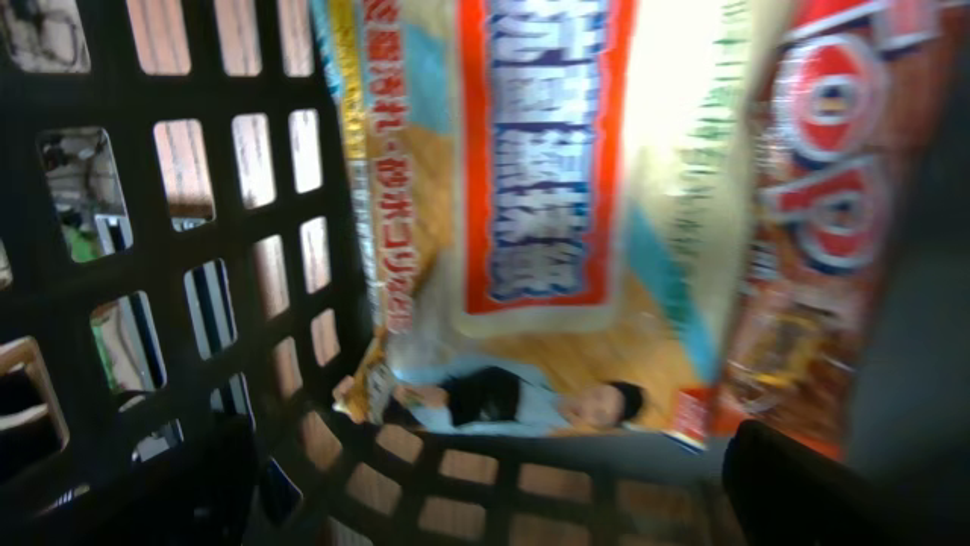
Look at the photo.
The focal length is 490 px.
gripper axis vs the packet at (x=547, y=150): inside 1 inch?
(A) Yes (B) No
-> B
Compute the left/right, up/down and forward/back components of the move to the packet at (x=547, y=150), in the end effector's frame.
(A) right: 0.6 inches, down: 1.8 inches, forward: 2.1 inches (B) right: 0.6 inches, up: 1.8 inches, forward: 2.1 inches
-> B
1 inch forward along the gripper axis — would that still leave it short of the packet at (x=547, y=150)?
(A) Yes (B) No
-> A
